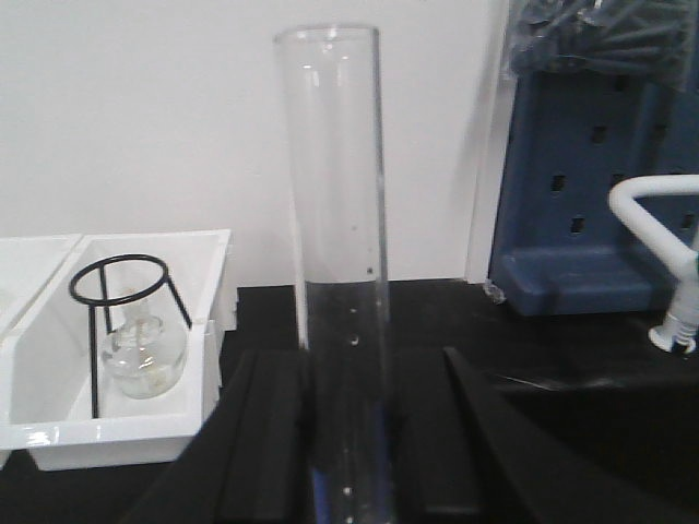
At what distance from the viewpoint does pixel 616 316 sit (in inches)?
24.66

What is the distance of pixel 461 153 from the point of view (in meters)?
0.629

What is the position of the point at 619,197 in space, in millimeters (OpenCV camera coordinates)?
(228, -43, 469)

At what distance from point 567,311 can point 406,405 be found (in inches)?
22.11

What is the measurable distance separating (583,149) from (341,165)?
0.580 m

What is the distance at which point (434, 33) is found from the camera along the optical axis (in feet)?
1.852

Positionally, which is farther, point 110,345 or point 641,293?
point 641,293

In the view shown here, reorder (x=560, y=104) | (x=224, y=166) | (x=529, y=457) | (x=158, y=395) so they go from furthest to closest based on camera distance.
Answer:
(x=224, y=166) → (x=560, y=104) → (x=158, y=395) → (x=529, y=457)

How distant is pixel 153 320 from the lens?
19.92 inches

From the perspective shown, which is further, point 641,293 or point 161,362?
point 641,293

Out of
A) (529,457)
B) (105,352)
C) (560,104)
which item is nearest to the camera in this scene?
(529,457)

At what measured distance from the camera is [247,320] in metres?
0.630

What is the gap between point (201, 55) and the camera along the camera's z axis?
0.560 m

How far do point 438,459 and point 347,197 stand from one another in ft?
0.147

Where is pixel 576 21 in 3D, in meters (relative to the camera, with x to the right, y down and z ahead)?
(0.193, -0.197, 0.476)

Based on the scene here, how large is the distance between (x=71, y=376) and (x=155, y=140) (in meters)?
0.258

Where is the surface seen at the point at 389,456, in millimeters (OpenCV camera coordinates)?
(6, 37, 96)

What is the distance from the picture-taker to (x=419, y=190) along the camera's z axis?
25.55 inches

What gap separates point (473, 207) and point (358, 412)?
23.17 inches

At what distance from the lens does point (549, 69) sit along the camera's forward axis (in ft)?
1.640

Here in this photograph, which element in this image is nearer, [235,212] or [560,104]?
[560,104]

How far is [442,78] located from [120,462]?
18.92 inches

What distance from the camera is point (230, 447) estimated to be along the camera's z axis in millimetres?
81
